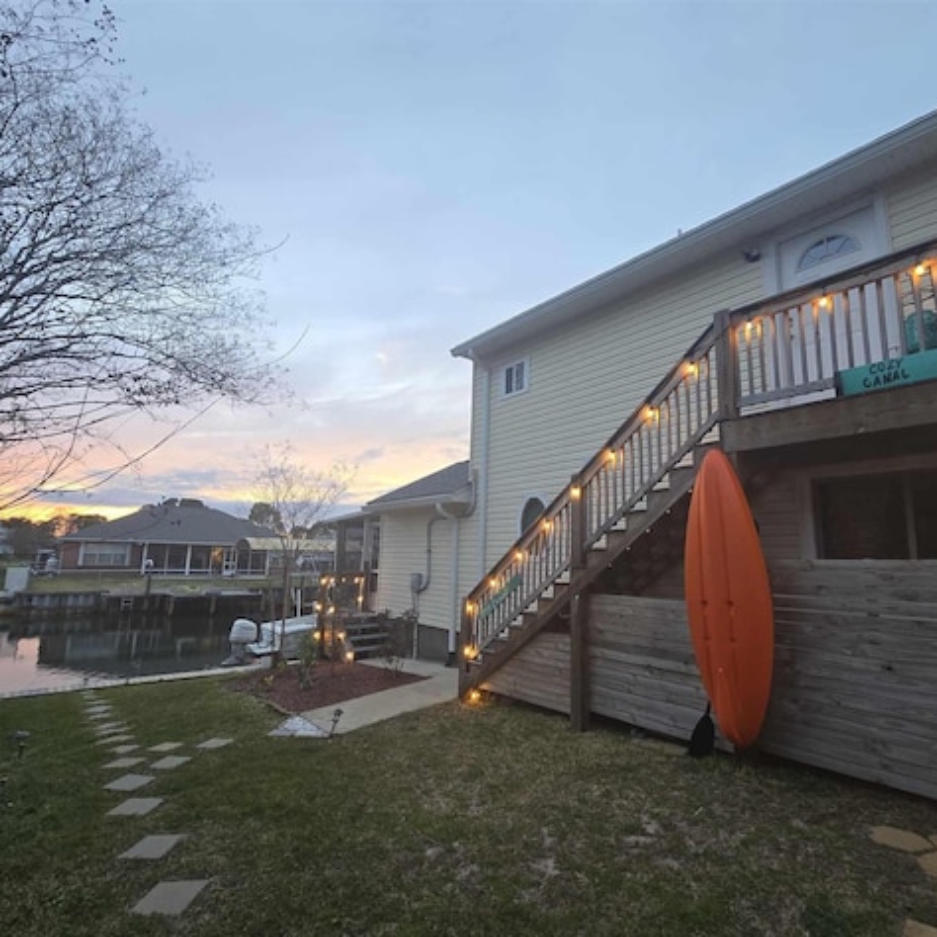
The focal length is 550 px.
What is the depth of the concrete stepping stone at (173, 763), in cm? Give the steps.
Endpoints: (150, 764), (188, 761)
Actual size ≈ 33.3 cm
Size in pixels = sqrt((188 - 150)^2 + (764 - 761)^2) = 38 px
Distance = focal length * actual size / size in pixels = 550 * 33.3 / 38 = 482.0 cm
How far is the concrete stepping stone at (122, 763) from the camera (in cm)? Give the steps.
Endpoints: (103, 765), (145, 759)
Actual size ≈ 37.9 cm
Size in pixels = sqrt((145 - 103)^2 + (765 - 759)^2) = 42 px
Distance = focal length * actual size / size in pixels = 550 * 37.9 / 42 = 496.3 cm
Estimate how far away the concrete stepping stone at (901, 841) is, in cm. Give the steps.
Endpoints: (868, 832), (933, 847)
Actual size ≈ 38.7 cm
Size in pixels = sqrt((933 - 868)^2 + (847 - 832)^2) = 67 px
Distance = focal length * actual size / size in pixels = 550 * 38.7 / 67 = 317.7 cm
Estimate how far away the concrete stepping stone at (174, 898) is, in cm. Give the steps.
Endpoints: (131, 910), (207, 880)
Actual size ≈ 40.8 cm
Size in pixels = sqrt((207 - 131)^2 + (910 - 880)^2) = 82 px
Distance = focal length * actual size / size in pixels = 550 * 40.8 / 82 = 273.7 cm
